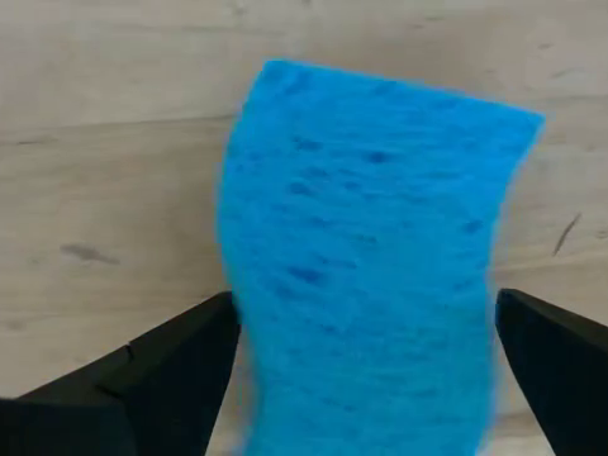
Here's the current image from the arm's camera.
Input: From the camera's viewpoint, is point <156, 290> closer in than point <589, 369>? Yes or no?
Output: No.
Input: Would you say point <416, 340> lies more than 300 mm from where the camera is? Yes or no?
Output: No.
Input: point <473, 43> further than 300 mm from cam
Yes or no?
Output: No.
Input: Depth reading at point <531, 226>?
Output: 115 mm.
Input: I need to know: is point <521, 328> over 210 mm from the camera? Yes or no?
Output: No.
